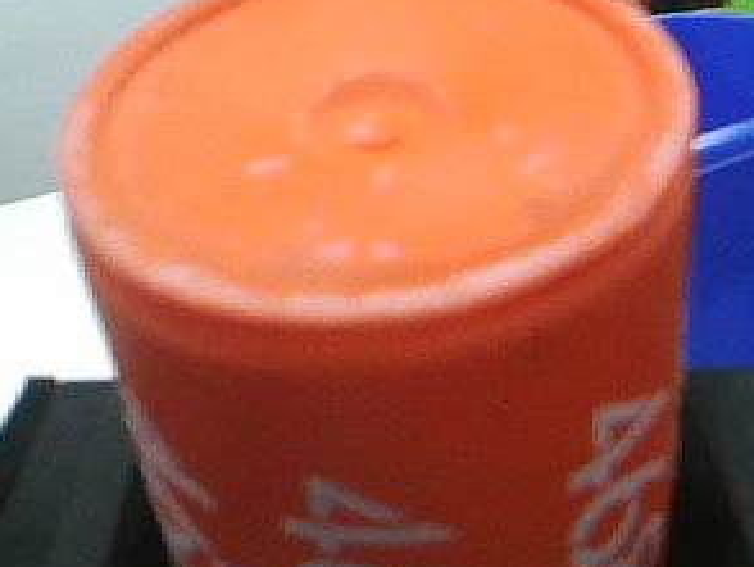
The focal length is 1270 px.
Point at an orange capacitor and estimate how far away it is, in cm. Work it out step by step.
Position in the image: (380, 186)
Opposite edges: (116, 356), (678, 356)
Size in the image = 678 - 116 = 562 px
True size ≈ 3.7 cm
Depth = focal length · true size / size in the image = 1270 · 3.7 / 562 = 8.4 cm
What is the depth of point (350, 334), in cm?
7.3
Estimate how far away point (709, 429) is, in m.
0.101
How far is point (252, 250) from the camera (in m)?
0.078
